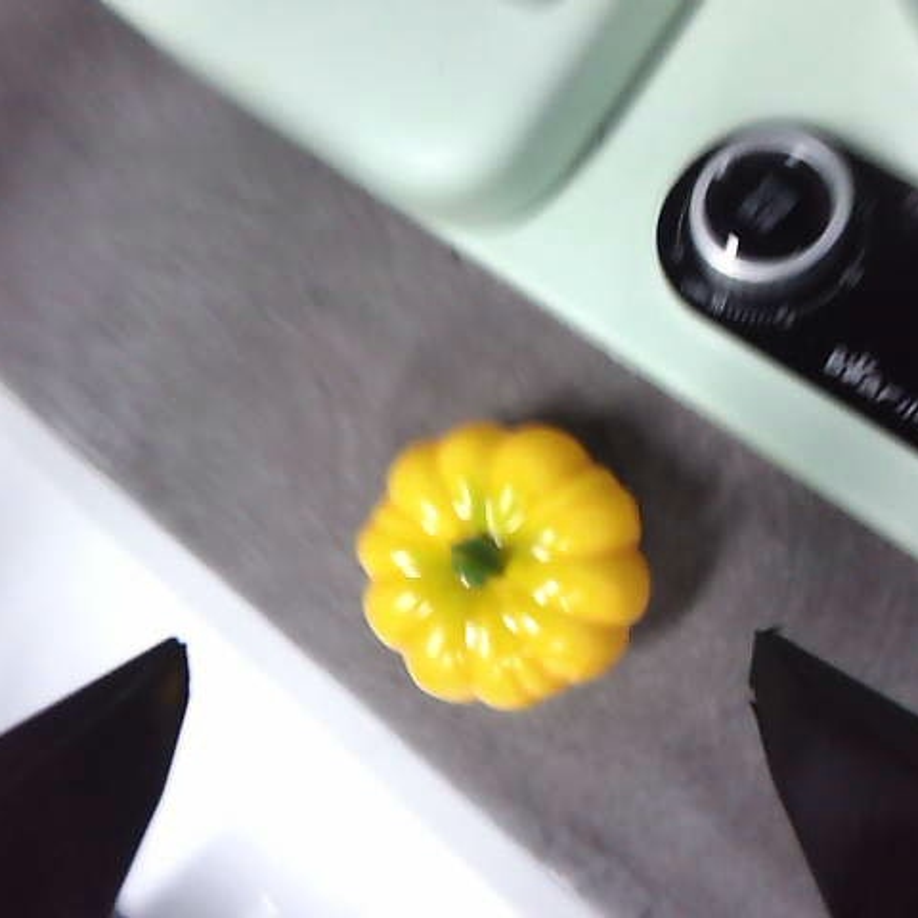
What's the remaining forward stroke to the pumpkin located at (505, 563)? Give it in inches. 3.8 inches
Which direction and how far sideways to align the fingertips with the pumpkin located at (505, 563)? Give it in inches. Right 0.4 inches
